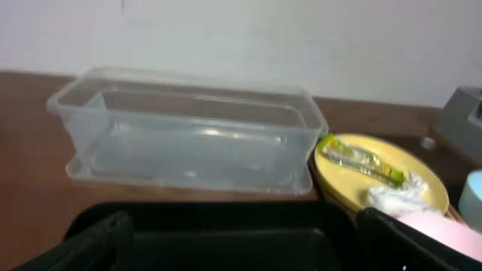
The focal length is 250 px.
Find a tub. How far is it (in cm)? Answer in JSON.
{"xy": [188, 129], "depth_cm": 27.2}
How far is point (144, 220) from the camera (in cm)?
25.0
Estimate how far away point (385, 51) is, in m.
0.579
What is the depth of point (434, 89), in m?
0.646
